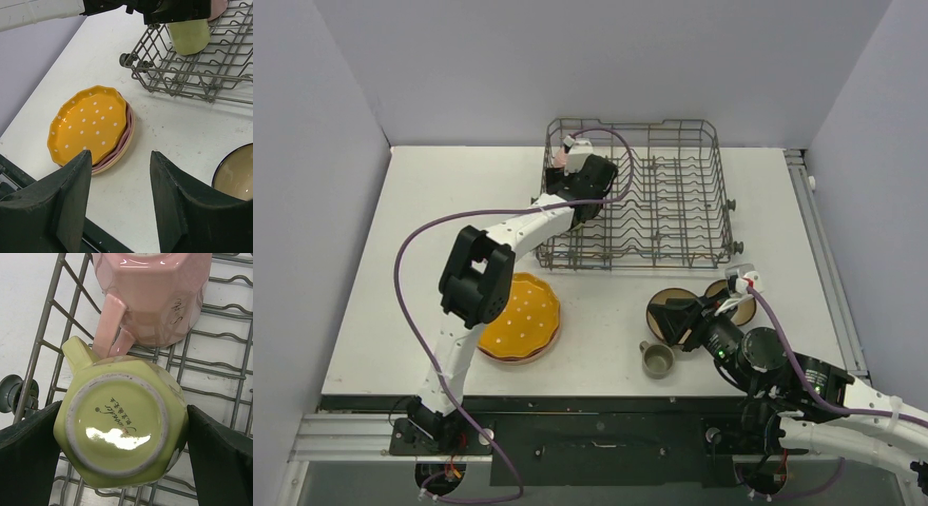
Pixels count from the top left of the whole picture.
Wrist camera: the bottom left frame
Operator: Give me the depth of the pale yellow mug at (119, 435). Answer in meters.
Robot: 0.102 m
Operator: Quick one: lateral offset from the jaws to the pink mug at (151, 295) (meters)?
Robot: 0.014 m to the right
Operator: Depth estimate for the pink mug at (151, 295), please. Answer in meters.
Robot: 0.128 m
